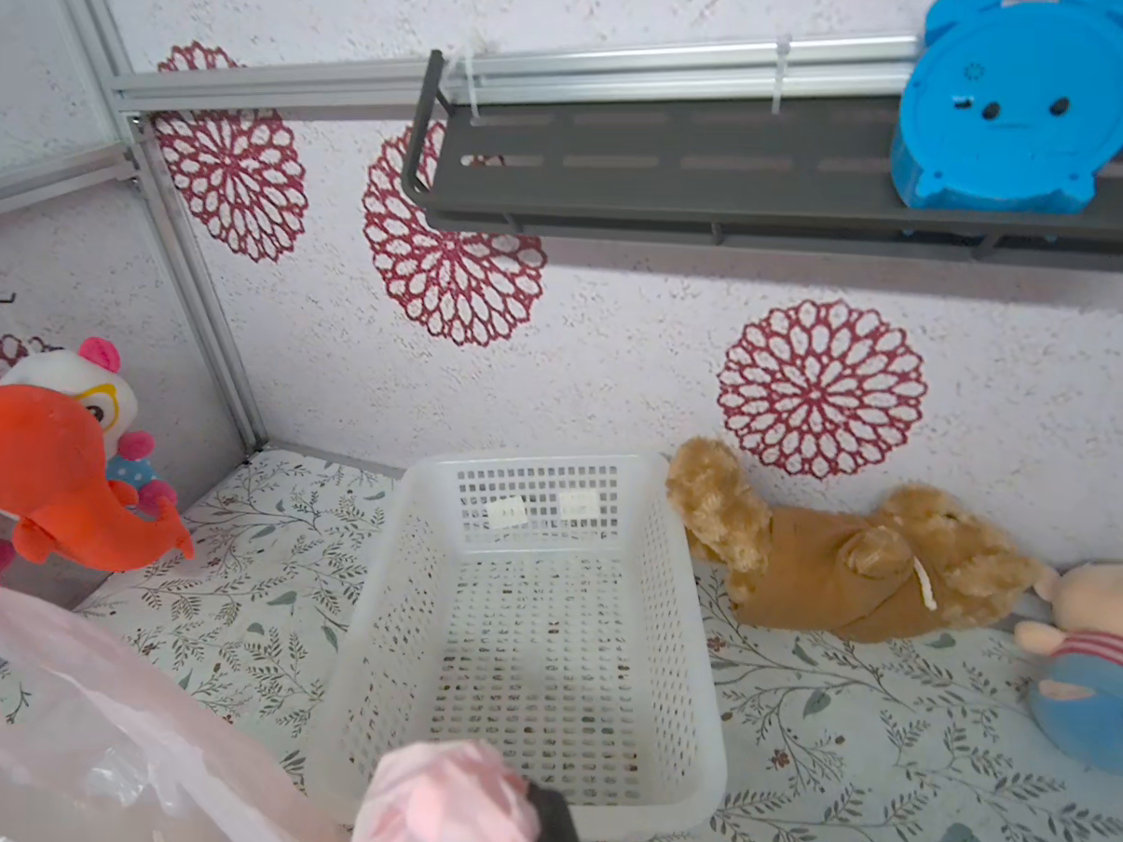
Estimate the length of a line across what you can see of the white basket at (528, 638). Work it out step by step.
True span ≈ 26.8 cm
Edge pixels: (341, 652), (705, 645)
Span in the image = √((705 − 341)² + (652 − 645)²) = 364 px
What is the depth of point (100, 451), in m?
0.598
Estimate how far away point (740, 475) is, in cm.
50.8
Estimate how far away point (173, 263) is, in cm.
77.8
